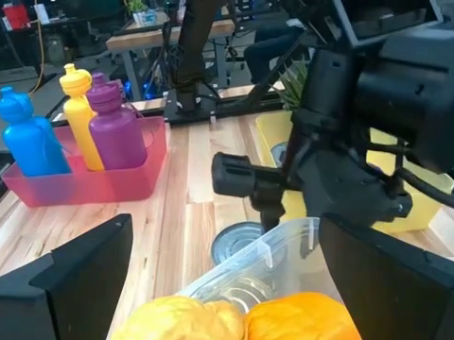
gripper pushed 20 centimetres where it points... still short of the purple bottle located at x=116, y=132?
yes

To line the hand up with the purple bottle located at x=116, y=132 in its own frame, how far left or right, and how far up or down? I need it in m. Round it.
left: 0.14 metres, down: 0.04 metres

